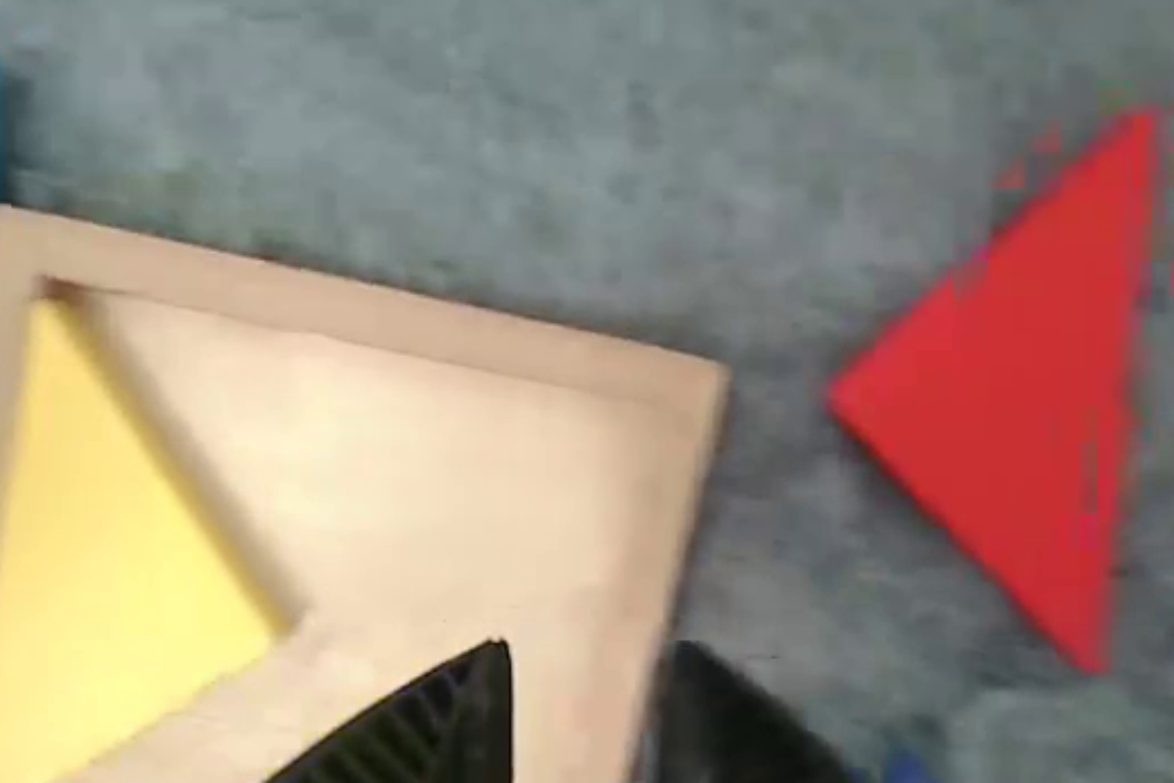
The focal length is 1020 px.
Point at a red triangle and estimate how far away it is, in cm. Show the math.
Pixel: (1041, 424)
Endpoints: (852, 361), (1133, 392)
Size in pixels = √((1133 − 852)² + (392 − 361)²) = 283 px
True size ≈ 4.8 cm
Depth = focal length × true size ÷ size in pixels = 1020 × 4.8 ÷ 283 = 17.3 cm
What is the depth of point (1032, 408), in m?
0.175
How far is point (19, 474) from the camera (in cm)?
18.0
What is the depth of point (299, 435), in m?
0.184
